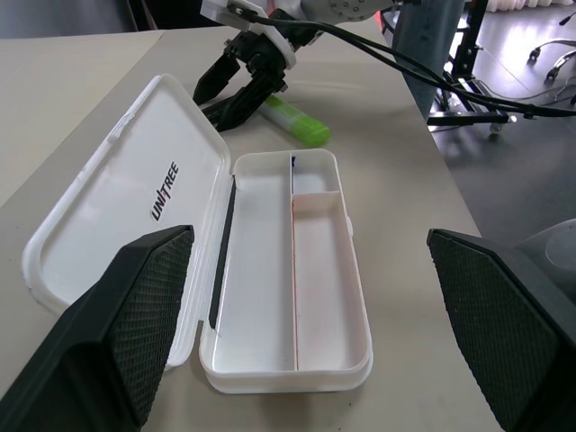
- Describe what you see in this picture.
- An open, empty white case with UNITREE on its lid sits on a table between two dark gripper fingers, while a black robotic hand is near a green object behind it.
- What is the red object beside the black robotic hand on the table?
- It's green, not red; it looks like a rounded stick or tube.
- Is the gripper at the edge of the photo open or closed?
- The gripper is open.
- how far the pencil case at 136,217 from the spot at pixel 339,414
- ~139 mm
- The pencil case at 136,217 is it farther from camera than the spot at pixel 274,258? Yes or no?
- No
